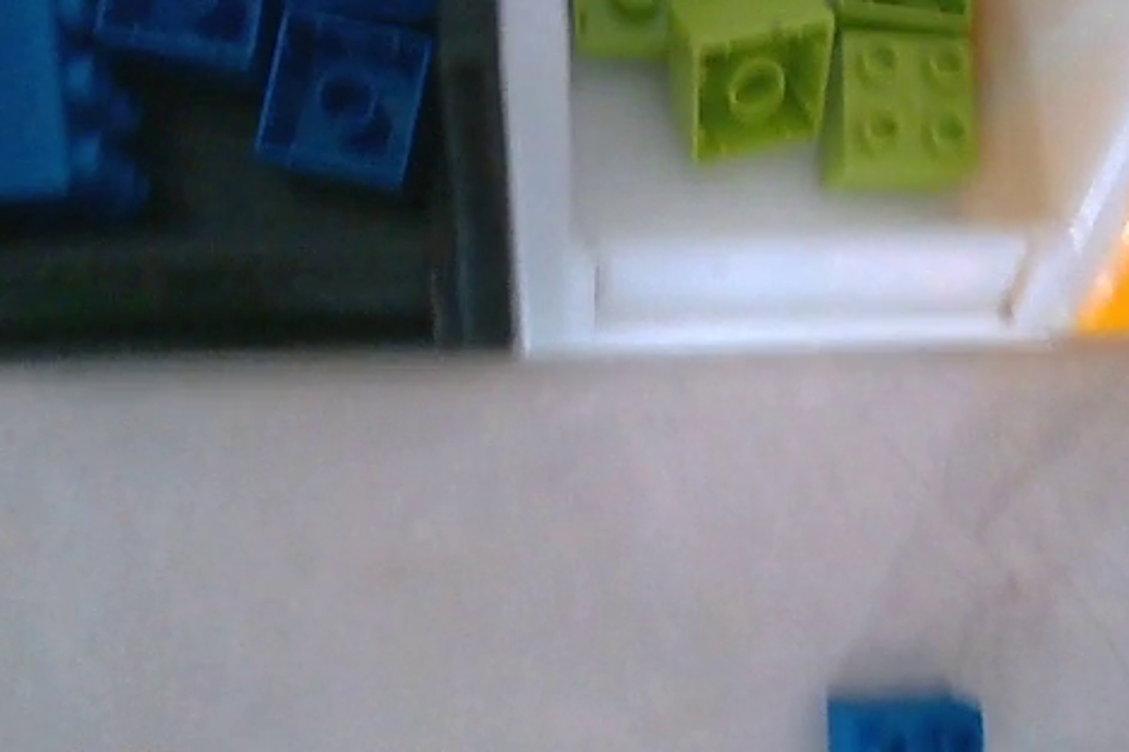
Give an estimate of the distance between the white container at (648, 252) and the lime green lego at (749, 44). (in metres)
0.055

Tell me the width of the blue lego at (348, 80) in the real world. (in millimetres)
33

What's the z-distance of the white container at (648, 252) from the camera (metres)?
0.183

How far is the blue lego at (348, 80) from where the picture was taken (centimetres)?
20.5

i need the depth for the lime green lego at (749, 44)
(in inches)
7.9

